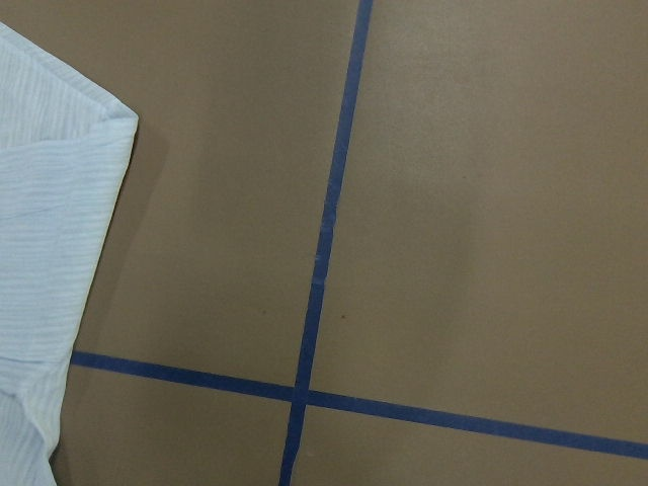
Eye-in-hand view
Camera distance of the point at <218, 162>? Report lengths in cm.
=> approximately 33.8 centimeters
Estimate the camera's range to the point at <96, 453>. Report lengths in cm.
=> approximately 31.7 centimeters
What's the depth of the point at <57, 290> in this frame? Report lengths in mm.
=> approximately 315 millimeters
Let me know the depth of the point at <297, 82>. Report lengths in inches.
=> approximately 13.5 inches
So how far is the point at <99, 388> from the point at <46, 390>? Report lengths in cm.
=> approximately 3.3 centimeters
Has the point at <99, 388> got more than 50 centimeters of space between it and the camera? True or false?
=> false
